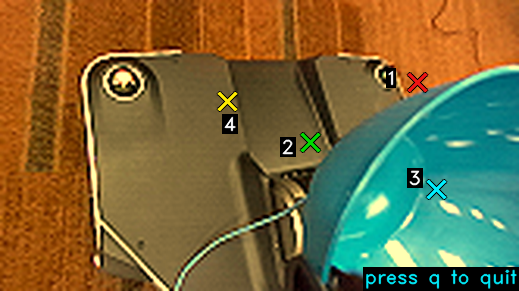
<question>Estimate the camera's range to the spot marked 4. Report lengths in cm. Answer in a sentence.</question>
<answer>It's 47.2cm away.</answer>
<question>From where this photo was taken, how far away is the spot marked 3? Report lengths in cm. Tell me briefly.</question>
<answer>17.7cm or so.</answer>
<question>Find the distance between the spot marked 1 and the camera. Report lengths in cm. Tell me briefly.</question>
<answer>Around 113.9cm.</answer>
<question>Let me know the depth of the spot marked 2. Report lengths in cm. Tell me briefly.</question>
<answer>56.4cm or so.</answer>
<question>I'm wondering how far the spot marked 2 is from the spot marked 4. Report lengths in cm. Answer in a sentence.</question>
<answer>The distance is about 19.4cm.</answer>
